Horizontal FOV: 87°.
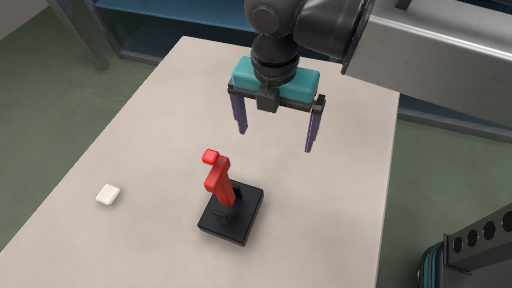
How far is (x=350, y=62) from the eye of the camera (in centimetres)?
29.7

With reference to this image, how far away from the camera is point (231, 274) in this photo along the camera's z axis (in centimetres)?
60.4

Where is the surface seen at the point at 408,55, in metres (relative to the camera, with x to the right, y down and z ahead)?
(0.151, -0.087, 0.265)

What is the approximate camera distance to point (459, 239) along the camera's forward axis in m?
1.054

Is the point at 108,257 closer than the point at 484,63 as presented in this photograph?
No

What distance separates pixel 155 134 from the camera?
84.6 centimetres

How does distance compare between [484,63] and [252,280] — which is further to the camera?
[252,280]

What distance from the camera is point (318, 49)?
308 mm

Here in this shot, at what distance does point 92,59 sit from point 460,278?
9.197 ft

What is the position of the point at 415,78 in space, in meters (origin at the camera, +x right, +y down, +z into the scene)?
(0.167, -0.069, 0.282)

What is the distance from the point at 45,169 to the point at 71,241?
1.519 metres

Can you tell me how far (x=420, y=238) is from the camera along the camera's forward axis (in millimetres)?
1415

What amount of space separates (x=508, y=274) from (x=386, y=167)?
2.820 feet

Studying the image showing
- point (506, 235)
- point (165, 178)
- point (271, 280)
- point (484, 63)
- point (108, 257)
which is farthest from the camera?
point (506, 235)

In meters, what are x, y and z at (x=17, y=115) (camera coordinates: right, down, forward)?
(-1.907, -0.228, 2.148)

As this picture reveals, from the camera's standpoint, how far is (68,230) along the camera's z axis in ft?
2.263

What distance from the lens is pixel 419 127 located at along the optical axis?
1807 mm

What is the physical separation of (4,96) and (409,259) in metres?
3.220

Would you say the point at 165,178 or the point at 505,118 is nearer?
the point at 505,118

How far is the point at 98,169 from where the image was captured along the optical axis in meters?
0.788

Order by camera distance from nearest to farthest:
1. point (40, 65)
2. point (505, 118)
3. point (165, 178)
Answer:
point (505, 118) → point (165, 178) → point (40, 65)

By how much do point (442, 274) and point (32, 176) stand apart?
2391 millimetres

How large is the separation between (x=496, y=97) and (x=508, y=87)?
1.4cm
